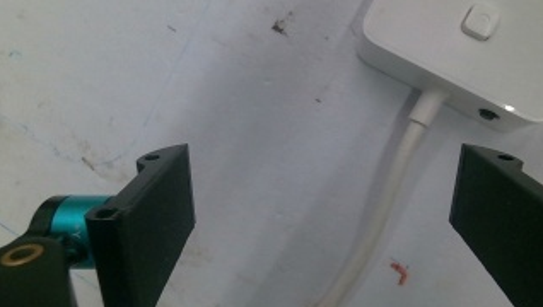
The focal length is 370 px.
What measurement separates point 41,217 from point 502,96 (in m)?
0.16

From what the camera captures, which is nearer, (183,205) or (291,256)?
(183,205)

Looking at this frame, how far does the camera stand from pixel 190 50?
0.658 feet

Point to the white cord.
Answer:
[385,207]

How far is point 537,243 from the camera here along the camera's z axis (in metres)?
0.07

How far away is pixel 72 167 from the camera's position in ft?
0.69

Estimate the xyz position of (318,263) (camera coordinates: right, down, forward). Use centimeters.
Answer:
(2.4, 5.5, 18.2)

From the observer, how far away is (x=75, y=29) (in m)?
0.21

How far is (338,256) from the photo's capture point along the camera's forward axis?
0.18 meters

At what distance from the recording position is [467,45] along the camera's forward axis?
147 mm

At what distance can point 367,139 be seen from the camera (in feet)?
0.59

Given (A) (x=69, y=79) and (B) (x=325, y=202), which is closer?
(B) (x=325, y=202)

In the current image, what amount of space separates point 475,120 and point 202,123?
136mm

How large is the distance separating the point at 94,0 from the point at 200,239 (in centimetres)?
14.5

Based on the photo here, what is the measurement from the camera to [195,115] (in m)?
0.20

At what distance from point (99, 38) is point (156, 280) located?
0.17 metres

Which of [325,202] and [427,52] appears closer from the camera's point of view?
[427,52]

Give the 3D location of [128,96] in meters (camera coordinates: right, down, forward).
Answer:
(-0.077, -0.031, 0.206)
